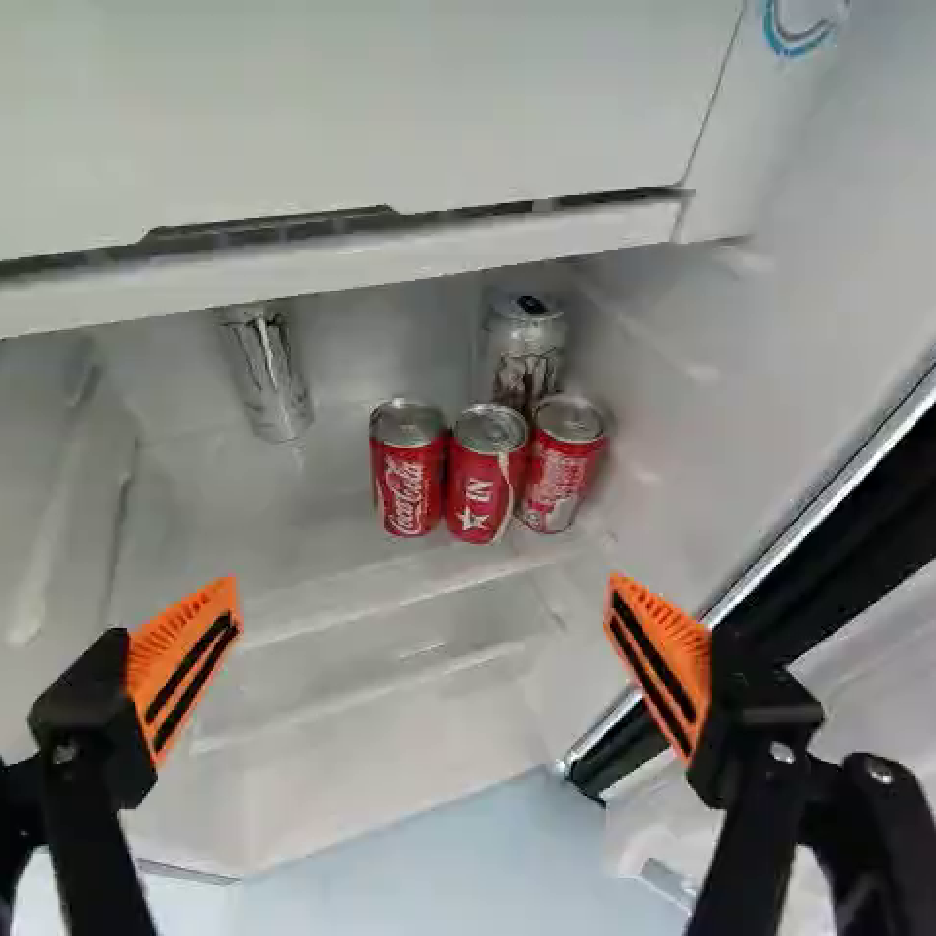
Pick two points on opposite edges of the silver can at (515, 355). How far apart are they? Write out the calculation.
Physical size ≈ 5.4 cm
Edges: (489, 353), (562, 361)
Size in pixels = sqrt((562 - 489)^2 + (361 - 353)^2) = 73 px
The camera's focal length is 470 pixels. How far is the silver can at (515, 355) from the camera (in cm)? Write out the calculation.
Depth = focal length * physical size / size in pixels = 470 * 5.4 / 73 = 34.8 cm
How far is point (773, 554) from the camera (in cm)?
26.4
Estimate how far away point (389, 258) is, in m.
0.180
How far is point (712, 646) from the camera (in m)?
0.134
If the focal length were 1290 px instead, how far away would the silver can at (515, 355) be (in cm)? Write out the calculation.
Depth = focal length * physical size / size in pixels = 1290 * 5.4 / 73 = 95.4 cm
